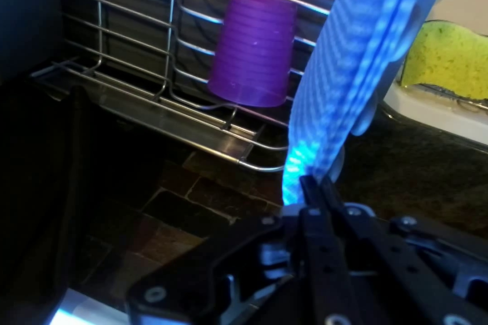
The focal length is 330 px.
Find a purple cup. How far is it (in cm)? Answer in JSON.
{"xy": [251, 69], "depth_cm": 27.8}
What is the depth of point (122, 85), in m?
0.387
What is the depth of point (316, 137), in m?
0.141
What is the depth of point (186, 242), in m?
0.365
